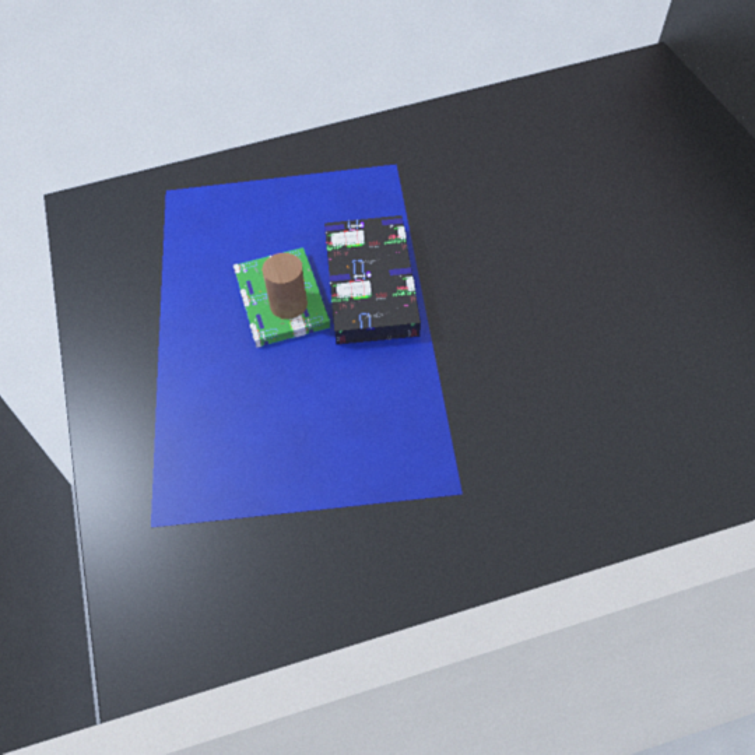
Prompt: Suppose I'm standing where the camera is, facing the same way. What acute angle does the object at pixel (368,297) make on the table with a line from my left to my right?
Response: Approximately 84 degrees.

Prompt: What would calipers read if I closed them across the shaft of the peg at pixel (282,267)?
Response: Approximately 1.8 inches.

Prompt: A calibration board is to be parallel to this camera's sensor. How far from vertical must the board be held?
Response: Approximately 56 degrees.

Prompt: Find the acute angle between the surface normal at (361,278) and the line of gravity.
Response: Approximately 0 degrees.

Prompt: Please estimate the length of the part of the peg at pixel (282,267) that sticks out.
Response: Approximately 2.6 inches.

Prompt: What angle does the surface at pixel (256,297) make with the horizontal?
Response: Approximately 0 degrees.

